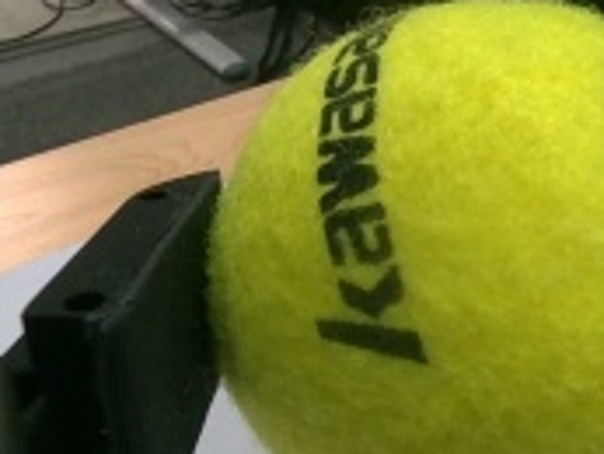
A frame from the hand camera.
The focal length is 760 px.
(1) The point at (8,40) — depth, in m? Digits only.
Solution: 1.897
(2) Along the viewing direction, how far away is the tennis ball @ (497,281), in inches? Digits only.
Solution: 2.8
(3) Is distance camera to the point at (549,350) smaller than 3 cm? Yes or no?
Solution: No
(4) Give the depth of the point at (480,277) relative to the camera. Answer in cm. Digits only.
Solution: 7.2
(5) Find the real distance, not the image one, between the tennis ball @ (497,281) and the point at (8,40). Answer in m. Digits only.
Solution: 1.992
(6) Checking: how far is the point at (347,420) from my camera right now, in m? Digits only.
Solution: 0.081
